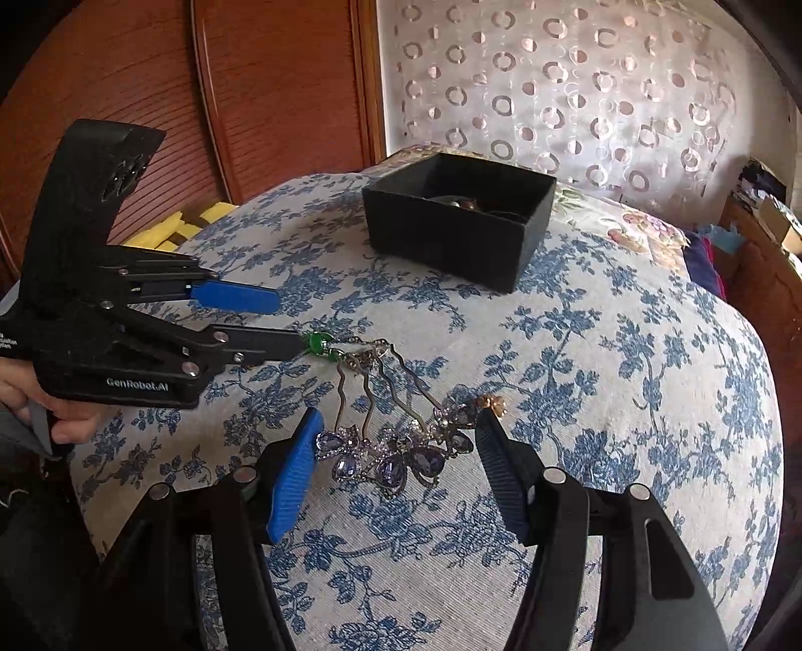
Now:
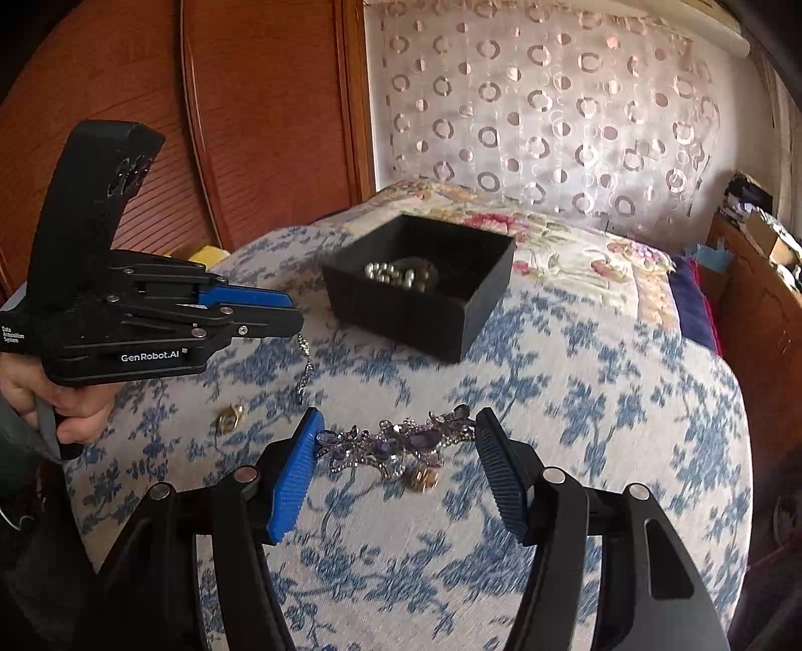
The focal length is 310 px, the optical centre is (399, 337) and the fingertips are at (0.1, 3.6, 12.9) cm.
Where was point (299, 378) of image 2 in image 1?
[338, 306]
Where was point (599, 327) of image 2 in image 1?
[637, 273]
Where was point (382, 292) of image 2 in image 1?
[431, 212]
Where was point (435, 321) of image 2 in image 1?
[488, 243]
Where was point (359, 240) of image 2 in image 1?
[396, 172]
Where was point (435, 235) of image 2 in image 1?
[473, 173]
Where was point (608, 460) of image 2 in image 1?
[663, 396]
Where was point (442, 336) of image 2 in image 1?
[494, 261]
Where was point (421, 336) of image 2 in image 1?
[470, 262]
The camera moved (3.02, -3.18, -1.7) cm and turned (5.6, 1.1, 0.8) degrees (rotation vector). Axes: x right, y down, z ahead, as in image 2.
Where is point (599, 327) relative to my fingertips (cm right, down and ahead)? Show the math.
Match in image 1: (637, 273)
Lens distortion: too large to triangulate
Depth by eye ≈ 24.9 cm
Right of the camera ≈ 18.9 cm
Down from the camera ≈ -1.0 cm
From the fingertips = (right, down, depth) − fingertips = (18.9, -1.0, 24.9) − (0.1, 3.6, 12.9) = (18.8, -4.6, 12.0) cm
Between the fingers? no
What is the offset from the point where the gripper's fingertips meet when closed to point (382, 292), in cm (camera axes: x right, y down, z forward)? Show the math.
Match in image 1: (431, 212)
Lens distortion: too large to triangulate
Depth by eye ≈ 22.2 cm
Right of the camera = (x − centre x) × depth ÷ focal length = (382 − 399) × 22.2 ÷ 310 = -1.2 cm
Down from the camera = (y − centre y) × depth ÷ focal length = (292 − 337) × 22.2 ÷ 310 = -3.2 cm
From the fingertips = (right, down, depth) − fingertips = (-1.2, -3.2, 22.2) − (0.1, 3.6, 12.9) = (-1.3, -6.8, 9.3) cm
Between the fingers? no
